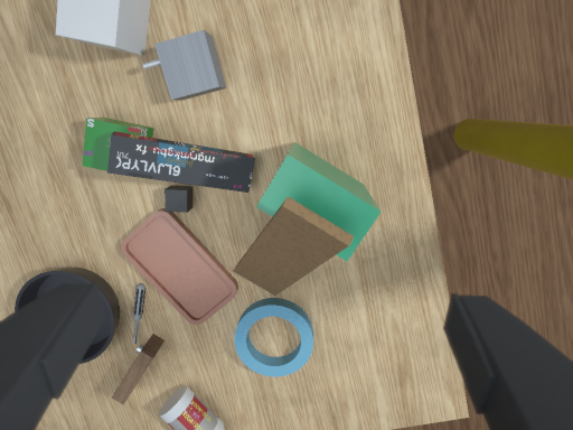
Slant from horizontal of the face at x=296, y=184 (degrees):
0 degrees
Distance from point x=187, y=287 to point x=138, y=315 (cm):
8.3 cm
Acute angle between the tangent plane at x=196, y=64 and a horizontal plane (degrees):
0 degrees
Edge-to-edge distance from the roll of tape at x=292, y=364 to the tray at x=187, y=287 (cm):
2.6 cm
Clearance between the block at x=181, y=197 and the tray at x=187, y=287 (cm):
0.6 cm
